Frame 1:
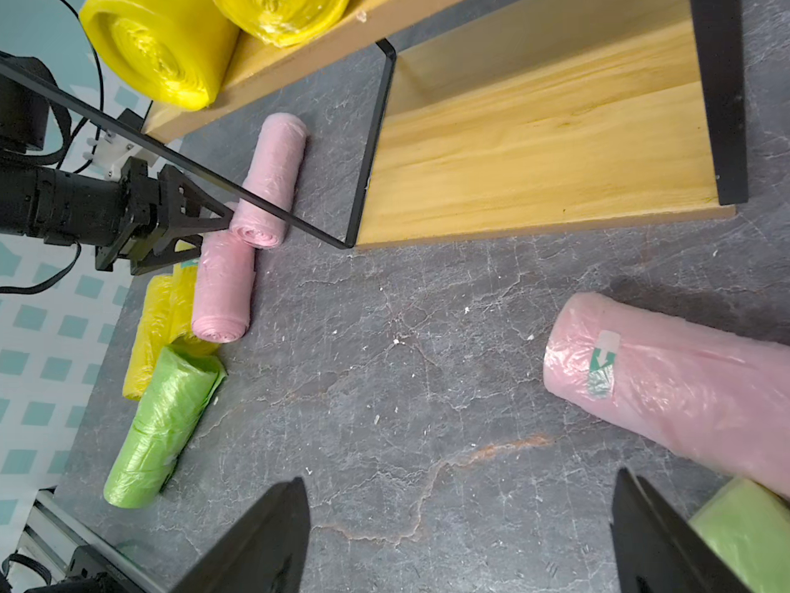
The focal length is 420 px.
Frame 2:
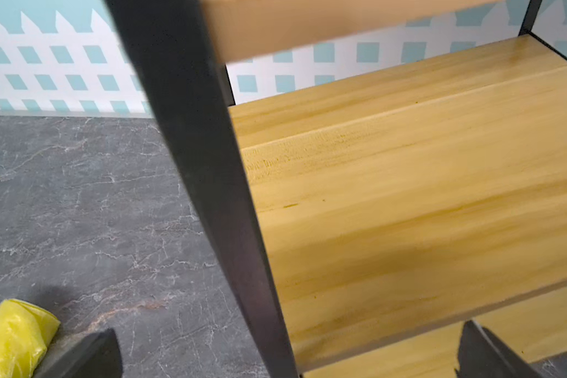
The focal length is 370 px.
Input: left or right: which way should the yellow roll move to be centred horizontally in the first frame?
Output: Right
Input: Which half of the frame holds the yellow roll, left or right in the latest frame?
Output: Left
